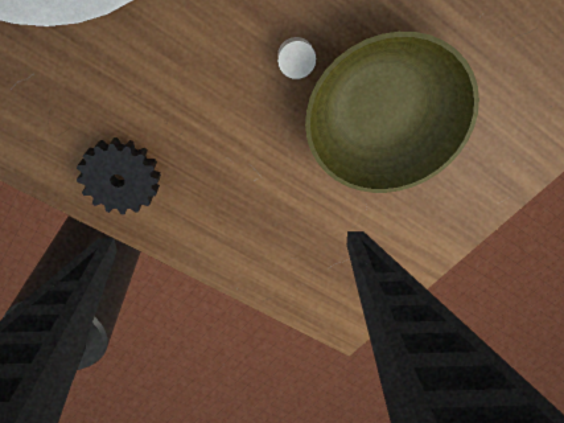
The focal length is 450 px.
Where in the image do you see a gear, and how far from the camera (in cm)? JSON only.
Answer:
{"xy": [123, 164], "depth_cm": 30.4}

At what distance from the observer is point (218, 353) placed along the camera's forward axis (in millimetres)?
1716

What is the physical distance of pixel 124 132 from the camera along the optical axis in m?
0.302

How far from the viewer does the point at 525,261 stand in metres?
1.537

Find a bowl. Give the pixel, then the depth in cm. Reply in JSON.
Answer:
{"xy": [392, 111], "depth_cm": 30.1}

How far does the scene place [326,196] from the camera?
1.118 feet

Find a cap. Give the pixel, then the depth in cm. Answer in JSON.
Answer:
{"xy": [296, 57], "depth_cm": 26.9}

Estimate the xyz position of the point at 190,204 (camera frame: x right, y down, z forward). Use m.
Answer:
(-0.070, -0.006, 0.338)

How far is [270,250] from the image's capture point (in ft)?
1.203

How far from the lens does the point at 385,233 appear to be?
14.29 inches

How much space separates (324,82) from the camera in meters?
0.272

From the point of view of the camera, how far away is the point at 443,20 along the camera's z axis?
0.898 ft
